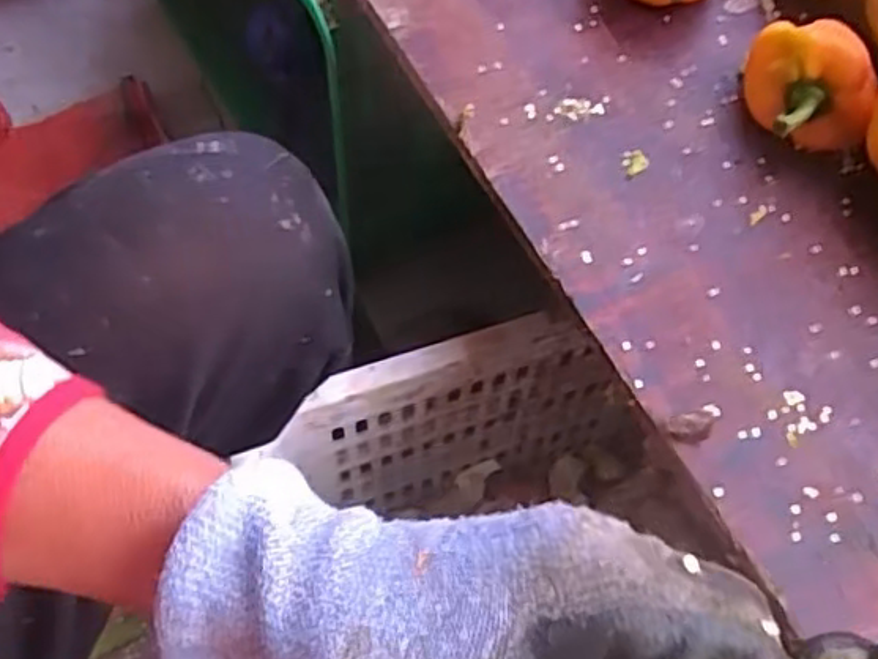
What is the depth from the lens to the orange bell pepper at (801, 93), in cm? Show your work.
Edges: (740, 85), (877, 85)
Physical span across the view ≈ 8.2 cm
Span in the image = 877 - 740 = 137 px
Focal length ≈ 910 px
Depth = focal length × physical span / span in the image = 910 × 8.2 / 137 = 54.5 cm
